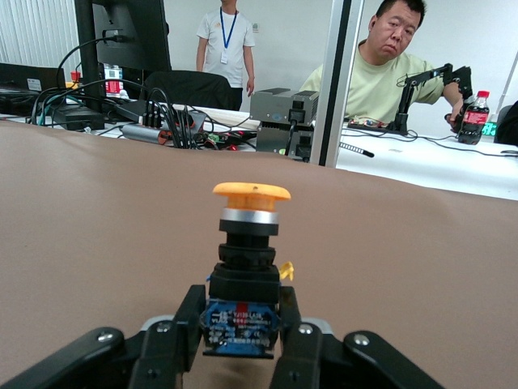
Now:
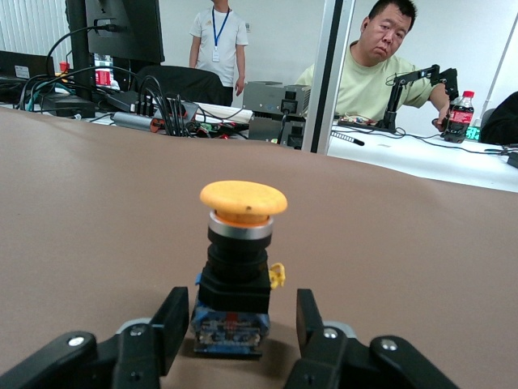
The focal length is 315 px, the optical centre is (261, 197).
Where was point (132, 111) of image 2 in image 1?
[140, 123]
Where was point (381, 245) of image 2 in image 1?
[391, 272]
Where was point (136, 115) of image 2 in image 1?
[144, 127]
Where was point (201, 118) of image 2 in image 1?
[209, 127]
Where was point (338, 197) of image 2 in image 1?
[347, 215]
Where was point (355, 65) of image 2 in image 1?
[364, 64]
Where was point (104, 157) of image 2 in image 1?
[111, 176]
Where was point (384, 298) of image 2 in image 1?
[393, 336]
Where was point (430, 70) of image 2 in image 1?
[442, 69]
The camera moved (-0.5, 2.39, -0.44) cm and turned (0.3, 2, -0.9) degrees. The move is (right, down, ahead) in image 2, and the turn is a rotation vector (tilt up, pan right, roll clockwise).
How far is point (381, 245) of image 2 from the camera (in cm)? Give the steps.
In image 1: (391, 272)
Lens distortion: small
Corrected for the turn = (391, 272) rotated by (-0.3, -2, 0.9) degrees = (377, 275)
Parallax in y = 275 - 245 = 30 px
Pixels from centre = 275 - 197 = 78 px
Depth = (focal length * move down - pixels from centre * move ahead) / parallax = (315 * 2.39 - 78 * (-0.44)) / 30 = (752.85 - (-34.32)) / 30 = 787.17 / 30 = 26.2 cm
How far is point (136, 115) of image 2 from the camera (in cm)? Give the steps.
In image 1: (144, 127)
Lens distortion: small
Corrected for the turn = (144, 127) rotated by (-0.3, -2, 0.9) degrees = (133, 126)
Parallax in y = 126 - 115 = 11 px
Pixels from centre = 126 - 197 = -71 px
Depth = (focal length * move down - pixels from centre * move ahead) / parallax = (315 * 2.39 - (-71) * (-0.44)) / 11 = (752.85 - 31.24) / 11 = 721.61 / 11 = 65.6 cm
